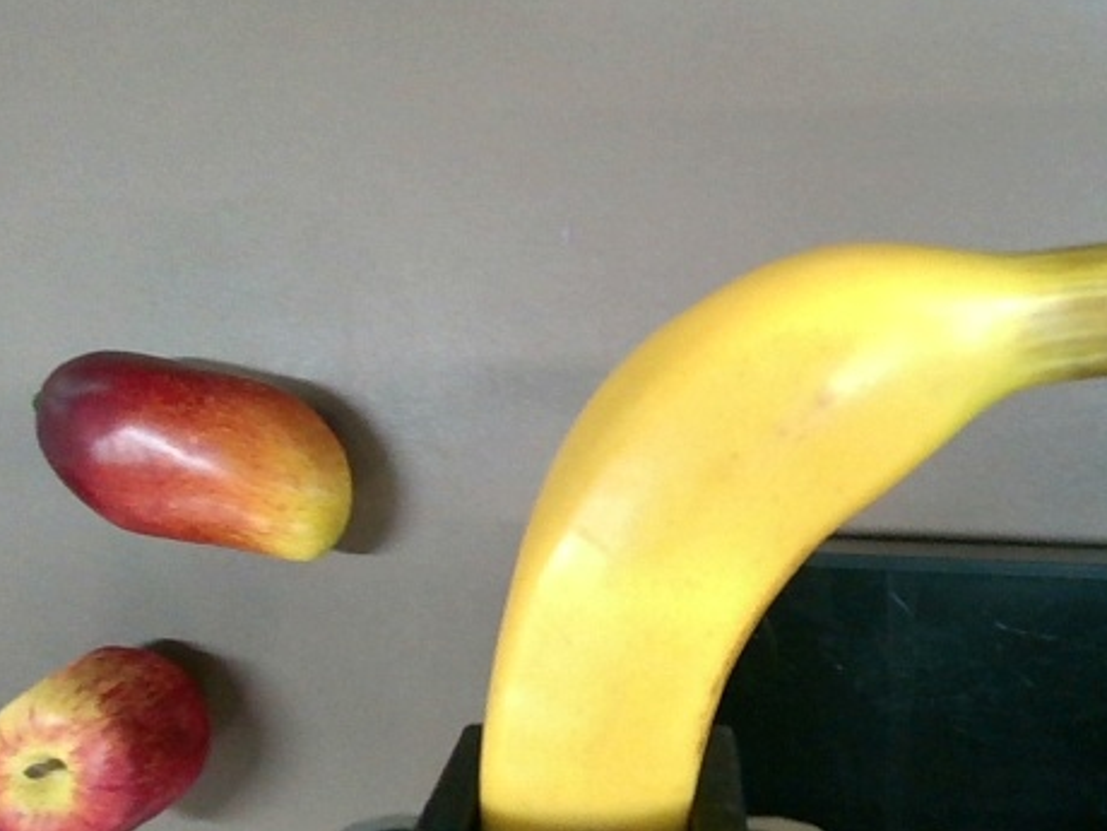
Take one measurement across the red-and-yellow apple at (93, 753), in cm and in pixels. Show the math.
Real size ~ 6.2 cm
Edge pixels: (42, 679), (141, 822)
Apparent size = sqrt((141 - 42)**2 + (822 - 679)**2) = 174 px
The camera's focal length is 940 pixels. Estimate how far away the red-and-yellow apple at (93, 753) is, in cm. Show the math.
Depth = focal length * real size / apparent size = 940 * 6.2 / 174 = 33.5 cm
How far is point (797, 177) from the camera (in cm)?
34.0
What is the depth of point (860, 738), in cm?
34.8
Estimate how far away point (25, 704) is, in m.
0.324
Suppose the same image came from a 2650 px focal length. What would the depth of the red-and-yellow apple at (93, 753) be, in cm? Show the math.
Depth = focal length * real size / apparent size = 2650 * 6.2 / 174 = 94.4 cm
